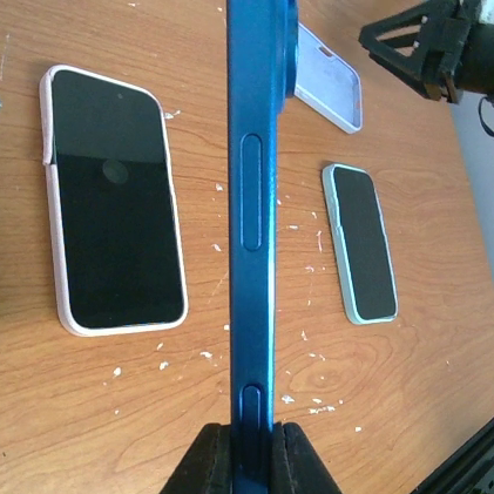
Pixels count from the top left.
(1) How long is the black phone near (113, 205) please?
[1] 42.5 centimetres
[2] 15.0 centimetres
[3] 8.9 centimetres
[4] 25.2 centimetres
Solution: [2]
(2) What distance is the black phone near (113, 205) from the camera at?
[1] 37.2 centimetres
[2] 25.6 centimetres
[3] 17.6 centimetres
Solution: [2]
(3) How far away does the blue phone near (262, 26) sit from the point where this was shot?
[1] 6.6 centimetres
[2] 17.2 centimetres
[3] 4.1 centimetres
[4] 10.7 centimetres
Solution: [1]
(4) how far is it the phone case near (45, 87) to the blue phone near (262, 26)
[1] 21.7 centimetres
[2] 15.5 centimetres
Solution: [1]
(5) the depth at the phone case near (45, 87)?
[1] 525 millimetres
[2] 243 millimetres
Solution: [2]
